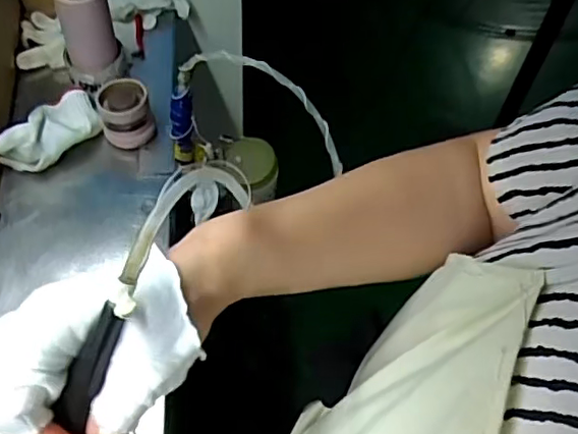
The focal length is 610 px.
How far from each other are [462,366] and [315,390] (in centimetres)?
104.0

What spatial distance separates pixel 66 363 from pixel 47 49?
759 millimetres

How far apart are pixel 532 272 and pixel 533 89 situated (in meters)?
1.217

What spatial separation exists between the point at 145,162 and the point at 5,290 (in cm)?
23.8

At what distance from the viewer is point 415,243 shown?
1.130 ft

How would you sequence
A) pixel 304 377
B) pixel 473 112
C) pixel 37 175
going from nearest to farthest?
pixel 37 175 < pixel 304 377 < pixel 473 112

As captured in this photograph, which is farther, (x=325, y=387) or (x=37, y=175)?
(x=325, y=387)

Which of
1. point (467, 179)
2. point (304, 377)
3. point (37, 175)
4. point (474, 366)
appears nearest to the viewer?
point (474, 366)

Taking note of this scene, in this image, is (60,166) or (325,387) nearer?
(60,166)

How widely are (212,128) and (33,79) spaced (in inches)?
15.55

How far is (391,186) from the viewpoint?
14.05 inches

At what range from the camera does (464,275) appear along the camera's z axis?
283 millimetres

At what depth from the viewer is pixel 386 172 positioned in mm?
366

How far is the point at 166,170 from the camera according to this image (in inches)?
32.19

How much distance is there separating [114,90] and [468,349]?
649 millimetres

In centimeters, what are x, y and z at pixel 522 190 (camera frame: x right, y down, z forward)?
(12.5, -1.4, 32.7)

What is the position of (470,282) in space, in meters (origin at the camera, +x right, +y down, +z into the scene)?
(0.083, 0.030, 0.277)

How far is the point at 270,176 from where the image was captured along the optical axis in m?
0.877

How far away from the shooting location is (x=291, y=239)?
311 millimetres

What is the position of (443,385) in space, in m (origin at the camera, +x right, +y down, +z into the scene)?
(0.064, 0.070, 0.253)

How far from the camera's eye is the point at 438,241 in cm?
35.1

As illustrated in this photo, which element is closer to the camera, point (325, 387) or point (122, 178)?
point (122, 178)

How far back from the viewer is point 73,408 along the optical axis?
0.263m
